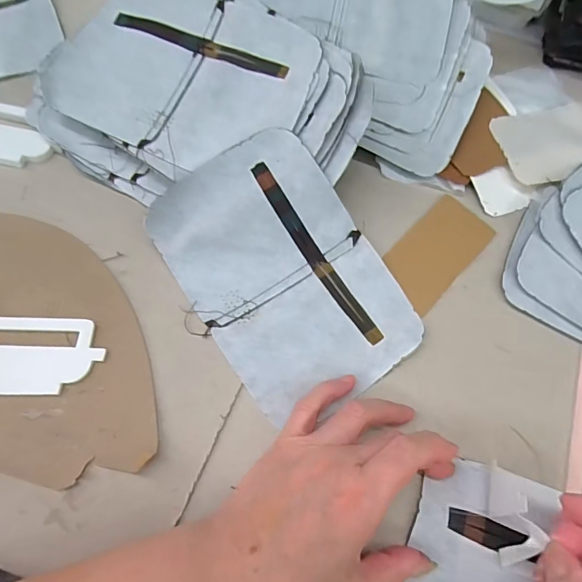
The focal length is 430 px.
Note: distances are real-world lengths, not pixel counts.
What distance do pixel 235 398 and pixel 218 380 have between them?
0.053ft

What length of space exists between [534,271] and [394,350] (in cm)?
12.7

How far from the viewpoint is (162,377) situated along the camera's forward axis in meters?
0.283

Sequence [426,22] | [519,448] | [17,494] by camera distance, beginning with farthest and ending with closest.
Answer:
[426,22], [519,448], [17,494]

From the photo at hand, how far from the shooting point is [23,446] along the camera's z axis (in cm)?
26.6

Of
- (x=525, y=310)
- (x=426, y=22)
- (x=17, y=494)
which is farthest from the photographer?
(x=426, y=22)

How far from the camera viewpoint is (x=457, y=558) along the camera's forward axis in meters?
0.250

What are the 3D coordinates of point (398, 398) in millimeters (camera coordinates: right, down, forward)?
(72, 72, 287)

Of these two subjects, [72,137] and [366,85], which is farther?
[72,137]

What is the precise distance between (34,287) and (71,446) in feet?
0.429

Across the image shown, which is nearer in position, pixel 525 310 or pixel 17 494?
pixel 17 494

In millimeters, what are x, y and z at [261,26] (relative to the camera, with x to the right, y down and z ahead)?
(-22, -194, 313)

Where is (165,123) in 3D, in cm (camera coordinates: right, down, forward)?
(-9.3, -12.4, 31.6)

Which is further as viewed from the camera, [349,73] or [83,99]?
[83,99]

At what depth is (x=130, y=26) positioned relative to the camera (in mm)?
340

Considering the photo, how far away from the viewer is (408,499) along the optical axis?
0.869 ft

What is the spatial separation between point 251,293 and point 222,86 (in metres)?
0.154

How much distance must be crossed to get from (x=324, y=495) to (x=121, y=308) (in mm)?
188

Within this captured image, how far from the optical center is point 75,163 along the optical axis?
0.342 meters

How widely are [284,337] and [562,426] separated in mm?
195

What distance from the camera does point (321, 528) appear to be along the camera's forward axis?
0.207 metres

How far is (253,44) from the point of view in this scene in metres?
0.314

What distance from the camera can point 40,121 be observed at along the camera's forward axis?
34.0cm
